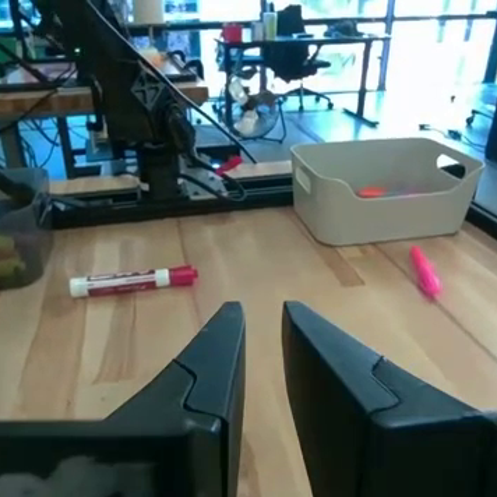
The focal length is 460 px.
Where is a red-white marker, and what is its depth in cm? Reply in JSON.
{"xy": [101, 285], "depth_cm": 42.8}
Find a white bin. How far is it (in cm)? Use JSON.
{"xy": [395, 165], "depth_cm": 60.9}
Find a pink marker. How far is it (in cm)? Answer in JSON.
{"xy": [427, 278], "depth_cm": 42.9}
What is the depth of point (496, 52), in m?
4.155
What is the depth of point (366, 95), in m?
4.554
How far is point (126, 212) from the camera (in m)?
0.575
